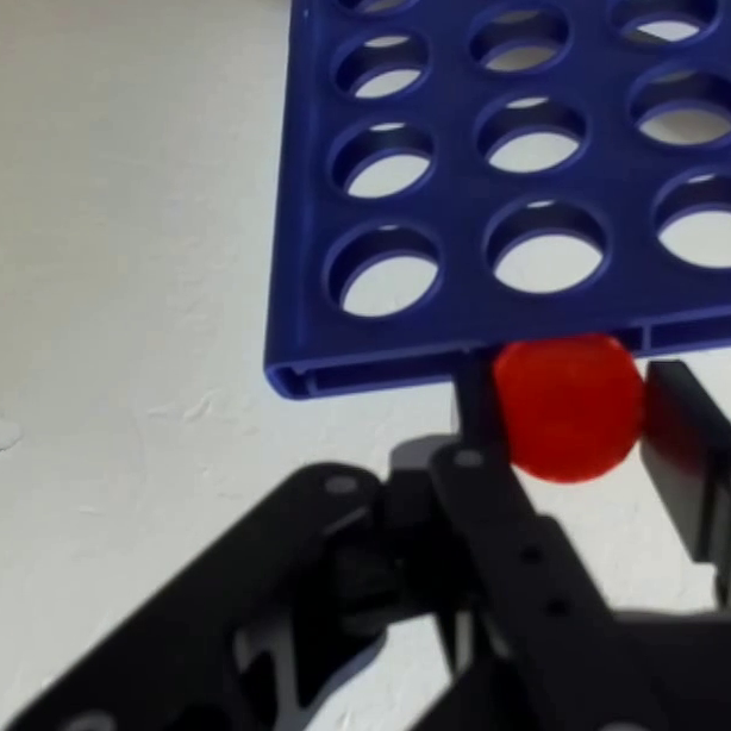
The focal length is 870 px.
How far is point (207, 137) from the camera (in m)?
0.355
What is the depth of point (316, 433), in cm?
30.9
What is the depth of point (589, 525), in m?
0.336
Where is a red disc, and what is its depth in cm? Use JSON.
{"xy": [568, 414], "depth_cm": 16.2}
